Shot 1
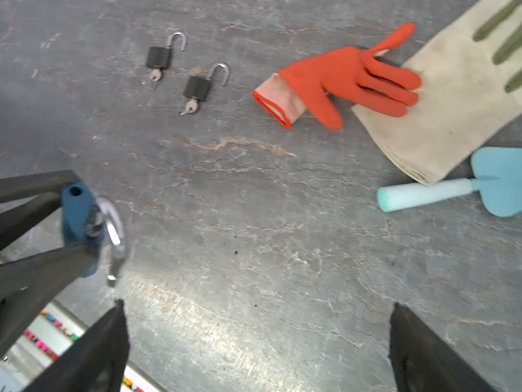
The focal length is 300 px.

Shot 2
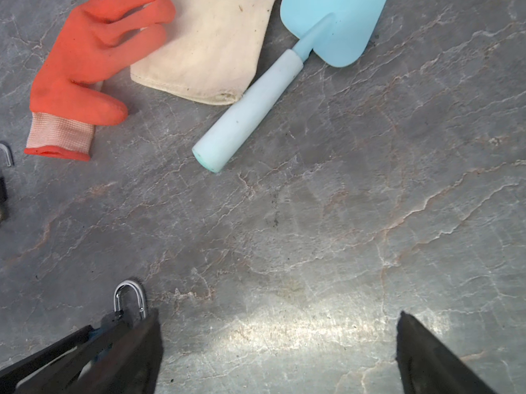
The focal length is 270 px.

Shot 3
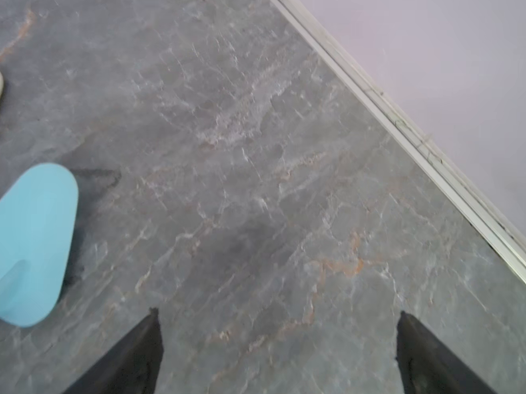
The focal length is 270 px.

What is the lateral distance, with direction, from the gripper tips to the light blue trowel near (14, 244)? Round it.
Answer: Left: 16 cm.
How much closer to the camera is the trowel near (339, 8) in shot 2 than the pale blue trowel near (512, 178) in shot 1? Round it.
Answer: 14 cm.
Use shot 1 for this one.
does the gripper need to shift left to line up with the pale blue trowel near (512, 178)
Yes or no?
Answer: No.
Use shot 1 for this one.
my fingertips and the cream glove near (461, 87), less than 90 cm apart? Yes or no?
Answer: Yes.
